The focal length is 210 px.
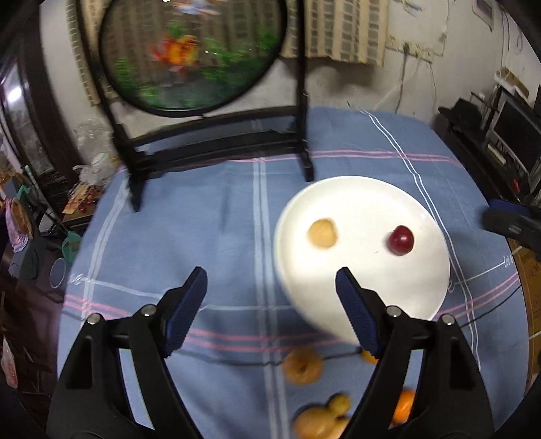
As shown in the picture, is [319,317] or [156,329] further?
[319,317]

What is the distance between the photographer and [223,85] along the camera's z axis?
276 millimetres

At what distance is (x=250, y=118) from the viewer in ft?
1.071

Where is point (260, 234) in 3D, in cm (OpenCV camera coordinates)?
(-1.4, 2.9, 29.8)

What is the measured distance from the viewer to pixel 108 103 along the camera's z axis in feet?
0.786

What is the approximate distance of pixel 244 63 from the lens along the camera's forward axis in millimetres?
253

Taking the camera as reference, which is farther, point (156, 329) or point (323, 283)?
point (323, 283)

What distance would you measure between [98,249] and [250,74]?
1.310 ft

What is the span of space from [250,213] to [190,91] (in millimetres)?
223

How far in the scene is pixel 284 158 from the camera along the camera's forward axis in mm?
404

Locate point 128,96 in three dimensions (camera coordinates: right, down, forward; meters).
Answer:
(-0.235, -0.195, 0.243)

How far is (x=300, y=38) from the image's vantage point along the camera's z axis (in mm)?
222

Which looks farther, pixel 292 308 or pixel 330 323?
pixel 292 308

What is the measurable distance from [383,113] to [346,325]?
562 millimetres

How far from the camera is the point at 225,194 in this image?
347mm

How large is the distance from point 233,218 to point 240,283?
0.345 ft

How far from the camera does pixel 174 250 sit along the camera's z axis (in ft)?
0.936

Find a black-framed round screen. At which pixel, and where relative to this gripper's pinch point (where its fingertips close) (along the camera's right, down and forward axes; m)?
(189, 54), offset (-0.118, -0.271, 0.092)
